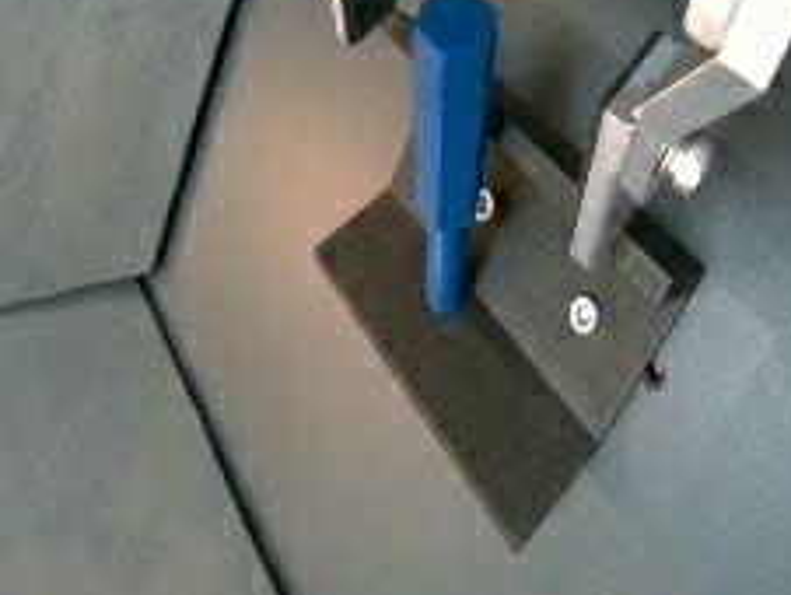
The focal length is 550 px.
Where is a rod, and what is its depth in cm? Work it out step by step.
Location: (449, 148)
Edges: (414, 150), (484, 150)
Size in the image = 484 − 414 = 70 px
Physical size ≈ 2.1 cm
Distance from the camera = focal length × physical size ÷ size in the image = 550 × 2.1 ÷ 70 = 16.5 cm
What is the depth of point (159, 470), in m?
0.322
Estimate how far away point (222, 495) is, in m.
0.315
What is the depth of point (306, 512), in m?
0.287
